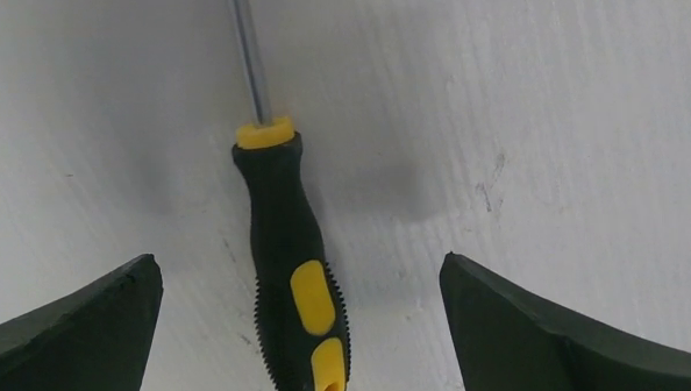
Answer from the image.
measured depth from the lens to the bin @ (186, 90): bin not found
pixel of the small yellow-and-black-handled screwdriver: (296, 289)
